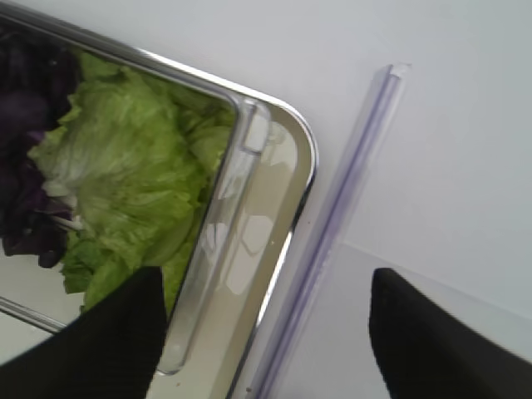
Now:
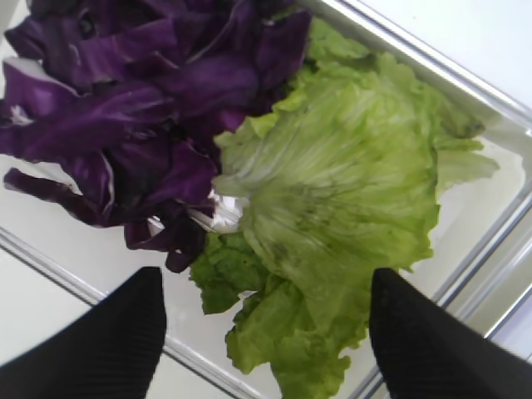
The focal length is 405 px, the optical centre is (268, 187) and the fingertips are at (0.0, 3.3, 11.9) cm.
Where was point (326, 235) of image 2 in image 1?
[129, 209]
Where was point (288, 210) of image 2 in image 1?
[101, 197]
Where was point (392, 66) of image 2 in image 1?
[135, 74]
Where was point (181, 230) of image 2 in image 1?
[45, 234]
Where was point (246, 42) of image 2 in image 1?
[33, 80]
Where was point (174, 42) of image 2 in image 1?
out of view
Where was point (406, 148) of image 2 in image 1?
[164, 131]
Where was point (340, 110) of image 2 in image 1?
[112, 114]
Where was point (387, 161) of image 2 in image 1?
[157, 144]
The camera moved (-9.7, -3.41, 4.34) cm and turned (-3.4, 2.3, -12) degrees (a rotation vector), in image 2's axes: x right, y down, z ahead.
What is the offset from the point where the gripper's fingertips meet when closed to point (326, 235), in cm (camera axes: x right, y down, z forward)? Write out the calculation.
In image 1: (129, 209)
Lens distortion: small
Corrected for the turn = (129, 209) rotated by (3.4, -2.3, 12) degrees = (112, 154)
Parallax in x = 112 - 326 = -214 px
Pixels from centre = 112 - 268 = -156 px
Depth = (focal length × move right - pixels from centre × move ahead) / parallax = (405 × (-9.7) - (-156) × 4.34) / (-214) = (-3928.5 - (-677.04)) / (-214) = -3251.46 / (-214) = 15.2 cm
Right of the camera = (x - centre x) × depth / focal length = (326 - 268) × 15.2 / 405 = 2.2 cm
Down from the camera = (y - centre y) × depth / focal length = (235 - 187) × 15.2 / 405 = 1.8 cm
Offset = (right, down, depth) - fingertips = (2.2, 1.8, 15.2) - (0.0, 3.3, 11.9) = (2.2, -1.5, 3.3) cm
Would the fingertips close on that exact spot? no
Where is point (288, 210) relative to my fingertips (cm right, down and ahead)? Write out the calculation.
In image 1: (101, 197)
Lens distortion: small
Corrected for the turn = (101, 197) rotated by (3.4, -2.3, 12) degrees = (85, 136)
Parallax in x = 85 - 288 = -203 px
Pixels from centre = 85 - 268 = -183 px
Depth = (focal length × move right - pixels from centre × move ahead) / parallax = (405 × (-9.7) - (-183) × 4.34) / (-203) = (-3928.5 - (-794.22)) / (-203) = -3134.28 / (-203) = 15.4 cm
Right of the camera = (x - centre x) × depth / focal length = (288 - 268) × 15.4 / 405 = 0.8 cm
Down from the camera = (y - centre y) × depth / focal length = (210 - 187) × 15.4 / 405 = 0.9 cm
Offset = (right, down, depth) - fingertips = (0.8, 0.9, 15.4) - (0.0, 3.3, 11.9) = (0.8, -2.4, 3.5) cm
Would the fingertips close on that exact spot? no
